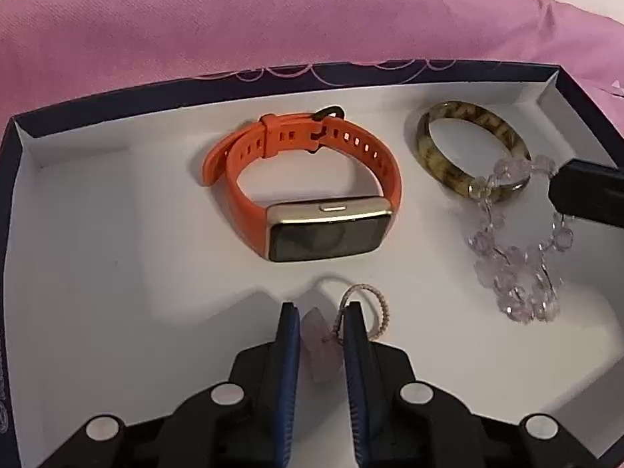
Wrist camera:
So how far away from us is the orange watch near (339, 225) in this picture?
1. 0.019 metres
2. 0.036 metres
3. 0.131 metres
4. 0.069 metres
3.
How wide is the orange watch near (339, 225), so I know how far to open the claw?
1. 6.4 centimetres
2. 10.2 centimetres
1.
